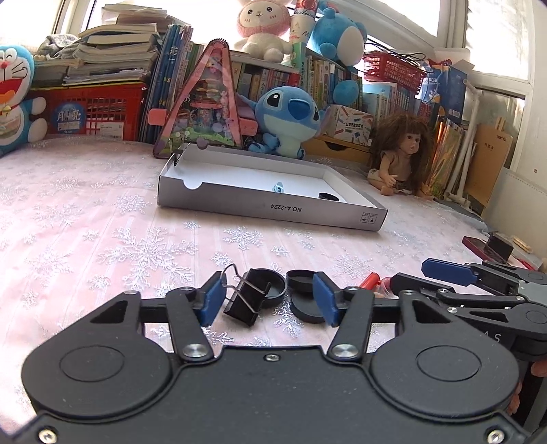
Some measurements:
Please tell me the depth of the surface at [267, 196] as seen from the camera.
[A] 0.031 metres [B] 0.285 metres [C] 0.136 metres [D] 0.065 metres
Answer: B
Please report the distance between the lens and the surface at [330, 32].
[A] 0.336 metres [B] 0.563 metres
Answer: B
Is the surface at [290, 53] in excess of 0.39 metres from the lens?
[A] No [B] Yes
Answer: B
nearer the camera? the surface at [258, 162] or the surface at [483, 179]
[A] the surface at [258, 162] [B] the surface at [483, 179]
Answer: A
